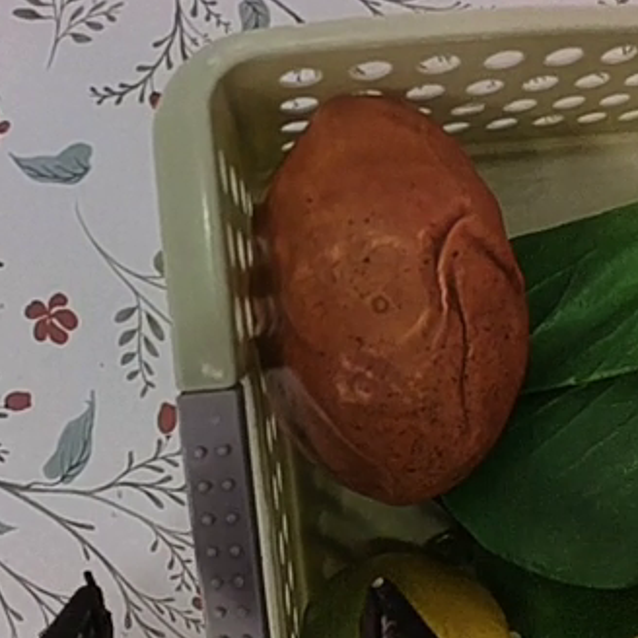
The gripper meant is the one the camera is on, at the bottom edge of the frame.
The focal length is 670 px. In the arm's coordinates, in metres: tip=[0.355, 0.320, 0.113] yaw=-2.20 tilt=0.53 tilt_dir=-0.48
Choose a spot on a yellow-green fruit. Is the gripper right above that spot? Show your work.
Yellow-green fruit: pixel (458, 607)
Going straight down, the gripper lands at: (242, 570)
Gap right in the image ≈ 0.048 m
Gap up in the image ≈ -0.024 m
Image right, in the arm's axes = (cos(yaw), sin(yaw)) = (cos(-2.20), sin(-2.20)) = (-0.589, -0.808)
Image up, in the arm's axes = (-sin(yaw), cos(yaw)) = (0.808, -0.589)
Move = gap right * image right + gap up * image up = 0.048 * (-0.589, -0.808) + (-0.024) * (0.808, -0.589) = (-0.048, -0.025) m
Goal = tip + move = (0.355, 0.320) + (-0.048, -0.025) = (0.307, 0.295) m
Distance to move = sqrt((-0.048)^2 + (-0.025)^2) = 0.054 m
Lined up (within 0.02 m)? 0.054 >= 0.02, so no
